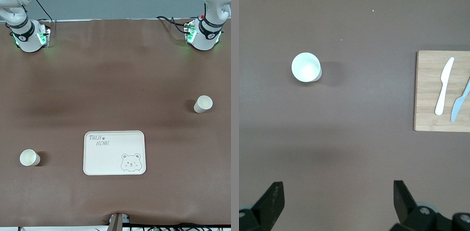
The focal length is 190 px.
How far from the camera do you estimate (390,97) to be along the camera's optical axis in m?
0.569

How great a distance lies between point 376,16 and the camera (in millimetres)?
554

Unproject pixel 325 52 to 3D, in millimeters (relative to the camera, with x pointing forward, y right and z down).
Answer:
(563, -88, -192)

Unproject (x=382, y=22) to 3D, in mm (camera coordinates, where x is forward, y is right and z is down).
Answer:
(555, 82, -276)

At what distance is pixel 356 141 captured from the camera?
0.578 meters

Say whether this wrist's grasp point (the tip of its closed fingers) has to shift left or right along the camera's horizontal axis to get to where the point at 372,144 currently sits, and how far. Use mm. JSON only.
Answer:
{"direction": "right", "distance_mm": 70}

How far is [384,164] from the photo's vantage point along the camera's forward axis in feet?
1.909

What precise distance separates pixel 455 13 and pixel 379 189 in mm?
579

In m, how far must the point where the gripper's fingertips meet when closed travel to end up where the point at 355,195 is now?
0.469

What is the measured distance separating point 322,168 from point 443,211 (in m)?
0.407

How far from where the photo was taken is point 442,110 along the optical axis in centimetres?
55.7

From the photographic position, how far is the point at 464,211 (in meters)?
0.589

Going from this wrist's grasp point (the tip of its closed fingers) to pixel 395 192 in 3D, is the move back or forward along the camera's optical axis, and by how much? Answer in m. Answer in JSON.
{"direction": "back", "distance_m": 0.023}

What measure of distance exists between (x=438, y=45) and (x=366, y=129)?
0.331 m

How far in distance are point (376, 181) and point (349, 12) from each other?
20.60 inches

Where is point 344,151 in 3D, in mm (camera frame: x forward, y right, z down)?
(580, -32, 112)

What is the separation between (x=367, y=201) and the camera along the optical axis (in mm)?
590

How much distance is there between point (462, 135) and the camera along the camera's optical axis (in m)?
0.573

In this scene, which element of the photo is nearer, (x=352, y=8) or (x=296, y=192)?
(x=352, y=8)

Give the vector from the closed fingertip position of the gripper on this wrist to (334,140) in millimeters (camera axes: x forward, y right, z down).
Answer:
(416, -47, 18)

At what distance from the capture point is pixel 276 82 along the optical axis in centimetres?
57.0

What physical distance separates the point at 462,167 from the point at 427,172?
11.0 centimetres

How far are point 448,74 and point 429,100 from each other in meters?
0.092
